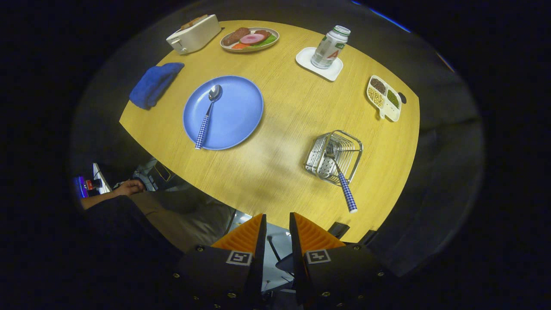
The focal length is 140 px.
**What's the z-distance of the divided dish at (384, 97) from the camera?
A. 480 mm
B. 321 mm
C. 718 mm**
B. 321 mm

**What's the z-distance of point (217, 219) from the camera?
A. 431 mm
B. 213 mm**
A. 431 mm

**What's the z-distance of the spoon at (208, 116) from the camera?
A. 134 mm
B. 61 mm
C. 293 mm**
C. 293 mm

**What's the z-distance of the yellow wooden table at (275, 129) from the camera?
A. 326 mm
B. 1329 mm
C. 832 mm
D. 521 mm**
A. 326 mm

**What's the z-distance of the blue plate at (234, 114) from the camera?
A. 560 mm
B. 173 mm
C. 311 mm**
C. 311 mm

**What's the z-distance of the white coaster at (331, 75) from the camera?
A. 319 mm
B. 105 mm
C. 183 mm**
A. 319 mm

